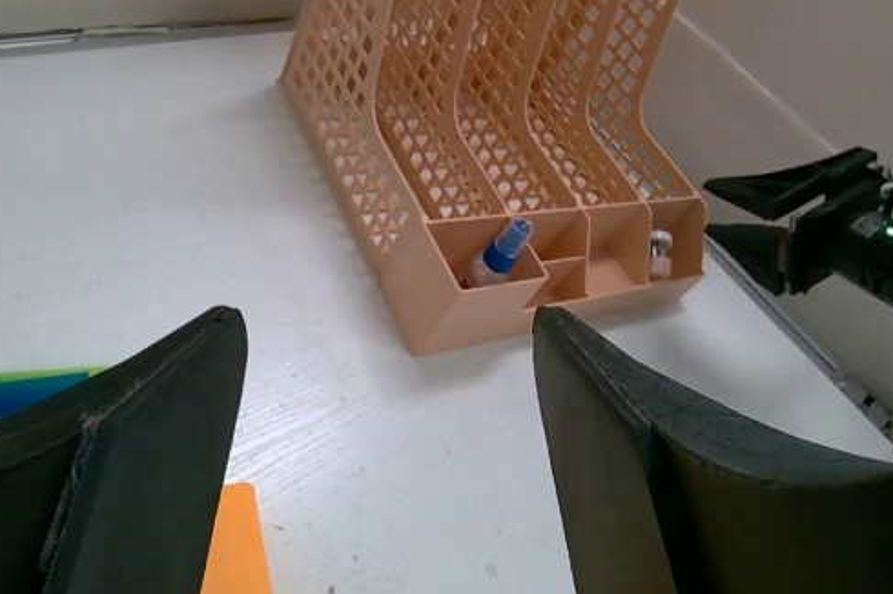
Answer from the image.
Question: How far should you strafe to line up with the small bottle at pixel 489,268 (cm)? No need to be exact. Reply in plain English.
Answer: 6cm to the right.

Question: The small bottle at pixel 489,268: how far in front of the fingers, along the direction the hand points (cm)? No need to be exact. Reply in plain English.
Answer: The small bottle at pixel 489,268 is 22cm ahead.

